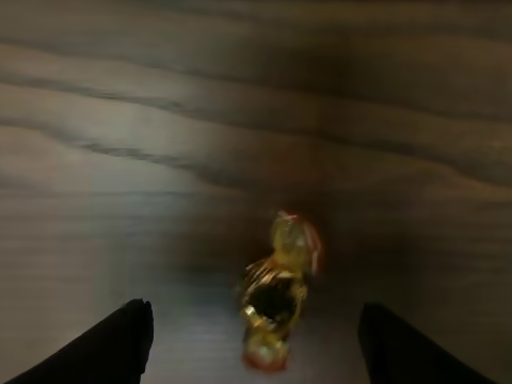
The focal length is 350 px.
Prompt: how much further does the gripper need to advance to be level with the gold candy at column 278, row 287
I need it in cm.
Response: 2.4 centimeters.

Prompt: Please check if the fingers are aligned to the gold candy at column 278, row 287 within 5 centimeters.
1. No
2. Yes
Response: 2. Yes

